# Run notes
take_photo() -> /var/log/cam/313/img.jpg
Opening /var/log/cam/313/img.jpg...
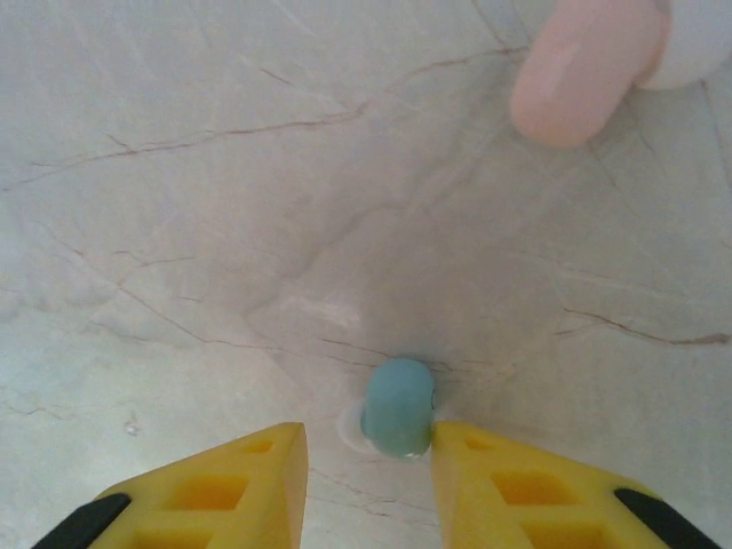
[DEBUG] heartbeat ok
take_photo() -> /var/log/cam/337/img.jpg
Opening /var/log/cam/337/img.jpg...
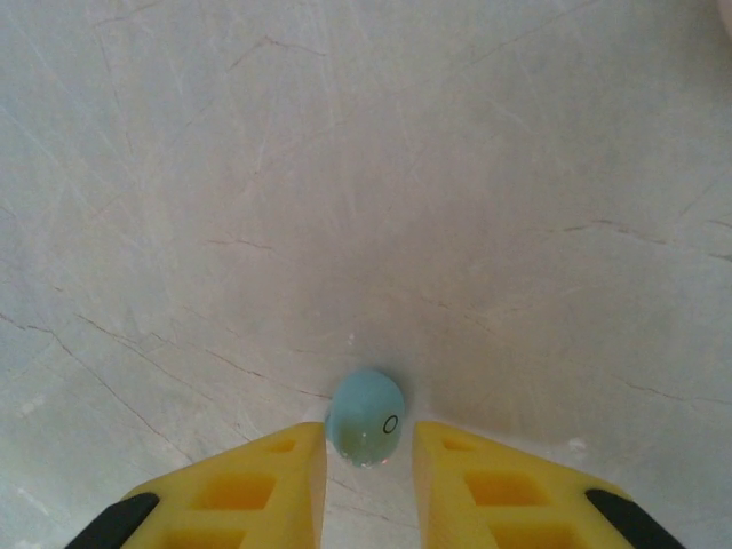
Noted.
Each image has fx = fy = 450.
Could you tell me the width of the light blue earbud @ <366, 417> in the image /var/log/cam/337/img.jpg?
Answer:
1.7 centimeters
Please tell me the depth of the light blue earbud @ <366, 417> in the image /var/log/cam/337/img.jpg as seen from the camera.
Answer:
9.5 centimeters
